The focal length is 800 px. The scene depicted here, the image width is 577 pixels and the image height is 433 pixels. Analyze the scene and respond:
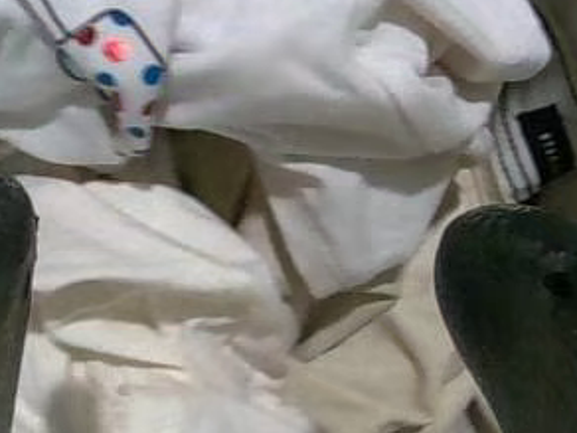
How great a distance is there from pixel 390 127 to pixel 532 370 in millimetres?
147

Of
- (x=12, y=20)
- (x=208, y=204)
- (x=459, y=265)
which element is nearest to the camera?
(x=459, y=265)

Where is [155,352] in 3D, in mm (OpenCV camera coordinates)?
(-38, 39, 226)

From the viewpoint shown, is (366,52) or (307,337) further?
(307,337)

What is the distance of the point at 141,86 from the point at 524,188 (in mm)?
129

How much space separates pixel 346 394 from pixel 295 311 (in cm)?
3.5

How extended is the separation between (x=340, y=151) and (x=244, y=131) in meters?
0.029

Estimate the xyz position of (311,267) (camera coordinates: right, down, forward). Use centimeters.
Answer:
(0.7, 1.6, 26.2)

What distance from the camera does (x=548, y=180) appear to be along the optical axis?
26.7 centimetres

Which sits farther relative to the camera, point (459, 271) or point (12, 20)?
point (12, 20)

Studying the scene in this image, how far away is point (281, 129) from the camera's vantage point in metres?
0.233

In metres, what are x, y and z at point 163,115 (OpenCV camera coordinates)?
(-0.036, -0.028, 0.223)

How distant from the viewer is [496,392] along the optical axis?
0.097m

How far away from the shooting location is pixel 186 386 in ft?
0.740

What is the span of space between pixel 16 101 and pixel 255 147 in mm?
72

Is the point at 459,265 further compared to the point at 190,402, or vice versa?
the point at 190,402

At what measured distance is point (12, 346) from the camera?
88mm

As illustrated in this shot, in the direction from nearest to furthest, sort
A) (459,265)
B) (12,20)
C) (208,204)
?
1. (459,265)
2. (12,20)
3. (208,204)

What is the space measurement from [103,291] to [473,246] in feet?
0.471

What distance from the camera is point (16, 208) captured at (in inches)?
3.56

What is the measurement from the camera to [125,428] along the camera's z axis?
0.213 metres

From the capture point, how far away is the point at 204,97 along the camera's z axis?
0.722ft

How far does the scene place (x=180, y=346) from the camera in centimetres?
22.9
